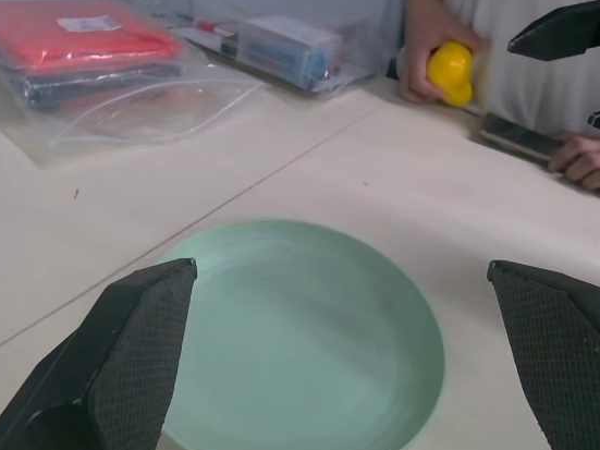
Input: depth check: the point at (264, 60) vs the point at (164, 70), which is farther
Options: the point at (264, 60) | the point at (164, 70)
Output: the point at (264, 60)
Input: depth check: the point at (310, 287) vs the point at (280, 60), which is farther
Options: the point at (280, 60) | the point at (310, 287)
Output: the point at (280, 60)
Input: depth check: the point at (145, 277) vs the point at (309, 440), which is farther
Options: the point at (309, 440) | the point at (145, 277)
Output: the point at (309, 440)
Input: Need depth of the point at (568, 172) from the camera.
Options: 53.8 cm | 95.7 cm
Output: 53.8 cm
